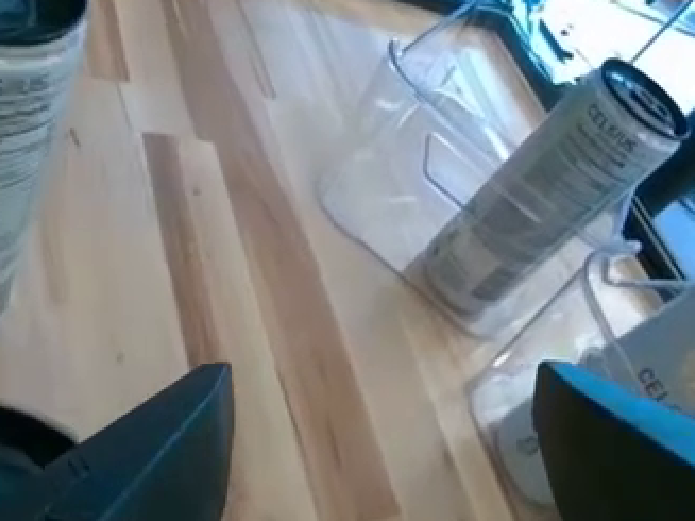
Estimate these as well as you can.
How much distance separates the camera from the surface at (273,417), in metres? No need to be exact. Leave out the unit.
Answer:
0.32
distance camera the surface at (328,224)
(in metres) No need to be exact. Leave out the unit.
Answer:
0.42
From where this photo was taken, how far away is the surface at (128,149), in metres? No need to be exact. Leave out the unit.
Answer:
0.37
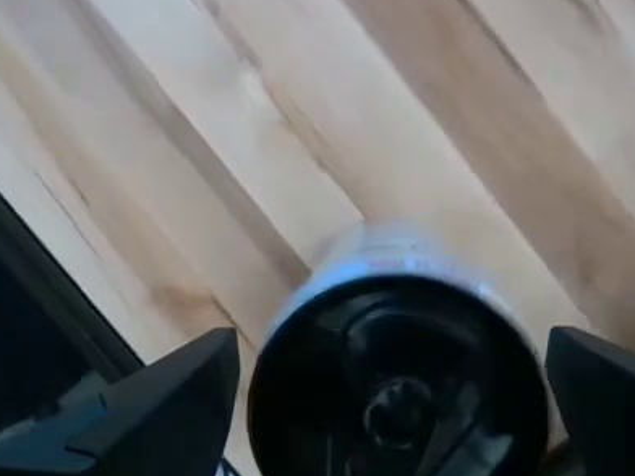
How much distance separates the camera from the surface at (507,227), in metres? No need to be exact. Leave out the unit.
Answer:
0.24
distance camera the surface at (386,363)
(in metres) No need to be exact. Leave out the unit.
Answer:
0.10
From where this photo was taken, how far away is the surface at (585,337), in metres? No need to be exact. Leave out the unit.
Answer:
0.10
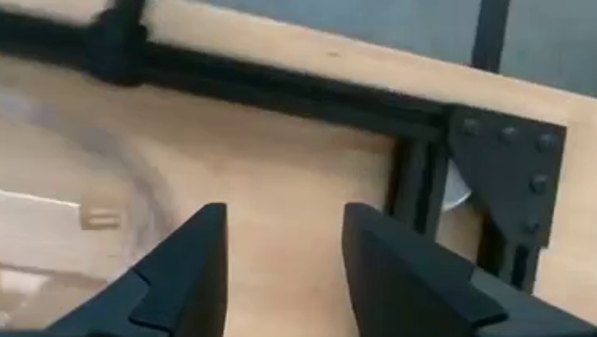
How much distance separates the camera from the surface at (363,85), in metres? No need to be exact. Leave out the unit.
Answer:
0.24
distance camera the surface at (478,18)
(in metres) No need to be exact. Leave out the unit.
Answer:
1.14
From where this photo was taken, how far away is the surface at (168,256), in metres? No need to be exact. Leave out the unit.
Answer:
0.08
